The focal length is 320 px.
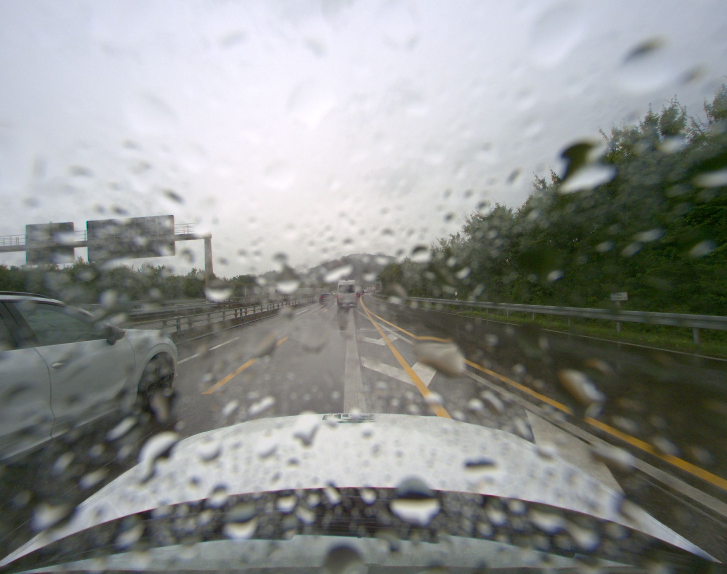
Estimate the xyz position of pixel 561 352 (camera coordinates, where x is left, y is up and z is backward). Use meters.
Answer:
(-10.37, -3.41, -17.58)

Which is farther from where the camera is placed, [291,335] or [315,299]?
[315,299]

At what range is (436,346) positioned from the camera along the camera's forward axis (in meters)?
8.88

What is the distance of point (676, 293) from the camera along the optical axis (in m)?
11.9

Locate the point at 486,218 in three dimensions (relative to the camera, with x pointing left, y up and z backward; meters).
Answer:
(-9.04, 5.00, -24.49)

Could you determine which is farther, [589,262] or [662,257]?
[589,262]

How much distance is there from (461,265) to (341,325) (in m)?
12.3

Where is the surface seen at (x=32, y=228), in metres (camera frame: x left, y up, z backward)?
(34.45, 6.01, -31.74)

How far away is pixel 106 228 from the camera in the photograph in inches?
1274

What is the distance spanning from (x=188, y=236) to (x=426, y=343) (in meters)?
30.1

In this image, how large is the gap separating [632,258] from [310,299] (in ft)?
110

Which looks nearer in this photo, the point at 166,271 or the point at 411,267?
the point at 411,267

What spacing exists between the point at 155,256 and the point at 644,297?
37.9m

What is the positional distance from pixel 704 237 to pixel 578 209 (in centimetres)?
453

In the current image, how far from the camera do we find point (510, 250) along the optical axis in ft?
73.9

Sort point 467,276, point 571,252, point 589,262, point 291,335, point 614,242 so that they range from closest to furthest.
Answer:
point 291,335, point 614,242, point 589,262, point 571,252, point 467,276

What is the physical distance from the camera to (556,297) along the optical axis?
18.0m

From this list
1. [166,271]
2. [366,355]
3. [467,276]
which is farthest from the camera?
[166,271]

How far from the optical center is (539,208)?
16.9 metres

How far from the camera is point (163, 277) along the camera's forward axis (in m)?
64.3

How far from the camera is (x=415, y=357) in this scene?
24.2 feet

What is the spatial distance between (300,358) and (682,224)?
14.1 metres

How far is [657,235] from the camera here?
509 inches
